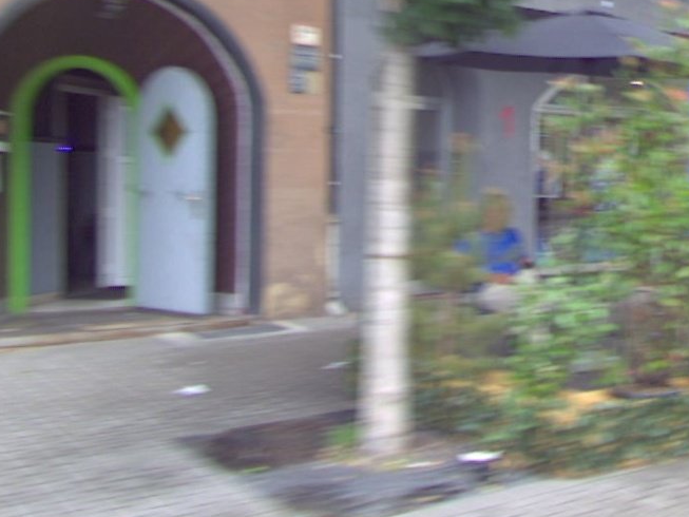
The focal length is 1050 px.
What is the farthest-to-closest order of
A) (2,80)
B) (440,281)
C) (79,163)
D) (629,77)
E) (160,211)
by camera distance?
(79,163) → (160,211) → (2,80) → (440,281) → (629,77)

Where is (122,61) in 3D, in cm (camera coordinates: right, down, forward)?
(-192, -171, 980)

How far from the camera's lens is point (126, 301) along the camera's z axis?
1009 cm

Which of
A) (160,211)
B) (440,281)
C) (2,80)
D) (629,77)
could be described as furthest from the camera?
(160,211)

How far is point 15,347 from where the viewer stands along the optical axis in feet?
27.7

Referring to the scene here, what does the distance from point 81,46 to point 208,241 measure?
1976mm

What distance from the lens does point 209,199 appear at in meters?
9.28

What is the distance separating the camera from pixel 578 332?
5.33 metres

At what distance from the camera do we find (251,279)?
31.5 ft

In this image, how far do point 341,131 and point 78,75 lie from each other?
2833mm

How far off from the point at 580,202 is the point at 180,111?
4.80 m

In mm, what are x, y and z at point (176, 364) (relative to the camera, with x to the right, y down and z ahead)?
(-1117, 696, 7654)

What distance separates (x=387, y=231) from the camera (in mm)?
5439

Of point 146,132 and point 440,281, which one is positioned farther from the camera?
point 146,132

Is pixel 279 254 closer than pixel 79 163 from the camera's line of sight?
Yes

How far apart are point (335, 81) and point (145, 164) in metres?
1.81

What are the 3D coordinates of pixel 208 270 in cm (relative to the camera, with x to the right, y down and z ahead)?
(-117, 9, 980)

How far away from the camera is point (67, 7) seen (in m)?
9.01

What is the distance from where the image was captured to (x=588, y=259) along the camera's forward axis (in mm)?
5394

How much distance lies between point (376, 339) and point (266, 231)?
408 centimetres

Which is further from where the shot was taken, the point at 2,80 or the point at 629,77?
the point at 2,80

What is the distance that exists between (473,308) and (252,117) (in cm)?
379

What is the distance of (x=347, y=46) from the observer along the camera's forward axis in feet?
32.1
